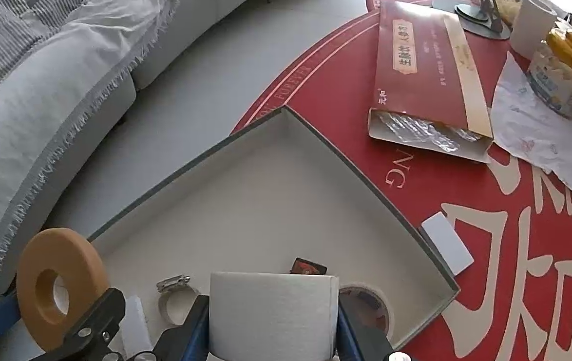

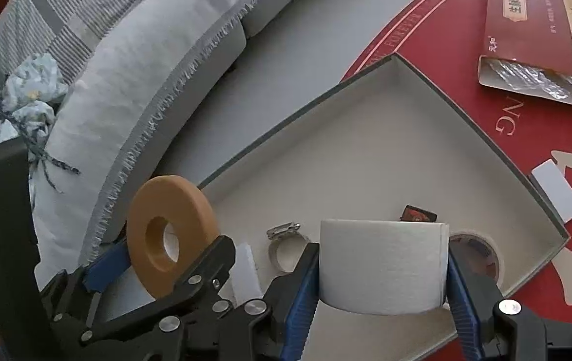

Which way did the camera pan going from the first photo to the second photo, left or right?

Left

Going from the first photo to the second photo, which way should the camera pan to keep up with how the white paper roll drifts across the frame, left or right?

Right

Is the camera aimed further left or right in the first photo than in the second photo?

Right

